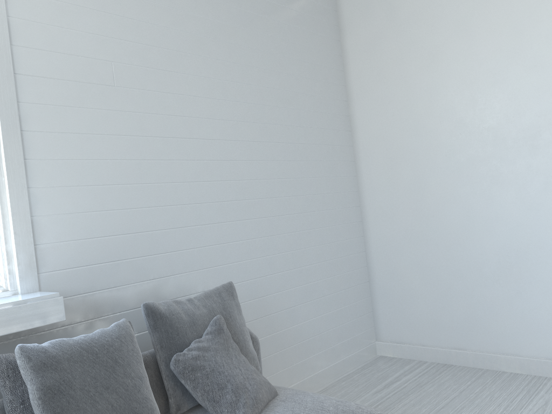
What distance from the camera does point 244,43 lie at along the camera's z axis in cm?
370

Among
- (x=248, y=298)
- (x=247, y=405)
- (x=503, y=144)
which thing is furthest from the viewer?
(x=503, y=144)

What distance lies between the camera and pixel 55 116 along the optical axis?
259 centimetres

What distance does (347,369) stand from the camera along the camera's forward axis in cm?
427

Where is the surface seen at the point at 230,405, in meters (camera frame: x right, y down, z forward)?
(-0.21, 0.88, 2.23)

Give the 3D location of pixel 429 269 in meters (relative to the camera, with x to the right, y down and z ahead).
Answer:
(1.36, 0.48, 4.24)

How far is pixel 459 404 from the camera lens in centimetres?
334

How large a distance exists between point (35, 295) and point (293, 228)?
6.97 ft

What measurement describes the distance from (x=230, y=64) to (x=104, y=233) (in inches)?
63.9

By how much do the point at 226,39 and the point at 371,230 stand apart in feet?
7.27

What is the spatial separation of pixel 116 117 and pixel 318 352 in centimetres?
248

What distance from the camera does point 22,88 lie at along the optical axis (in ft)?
8.14

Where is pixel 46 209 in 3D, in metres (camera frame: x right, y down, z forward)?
(-1.21, -0.03, 2.51)

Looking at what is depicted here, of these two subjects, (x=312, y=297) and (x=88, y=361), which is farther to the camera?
(x=312, y=297)

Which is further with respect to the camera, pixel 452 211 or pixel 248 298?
pixel 452 211

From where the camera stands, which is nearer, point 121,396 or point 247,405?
point 121,396

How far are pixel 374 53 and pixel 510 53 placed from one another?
1.20 meters

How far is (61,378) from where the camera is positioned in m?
1.90

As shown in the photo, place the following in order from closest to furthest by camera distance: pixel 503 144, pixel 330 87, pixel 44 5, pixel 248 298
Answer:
1. pixel 44 5
2. pixel 248 298
3. pixel 503 144
4. pixel 330 87

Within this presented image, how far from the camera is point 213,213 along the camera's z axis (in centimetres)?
333

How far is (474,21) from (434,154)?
3.57 ft

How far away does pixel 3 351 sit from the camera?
2.31 metres

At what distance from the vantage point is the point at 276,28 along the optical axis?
3993 mm
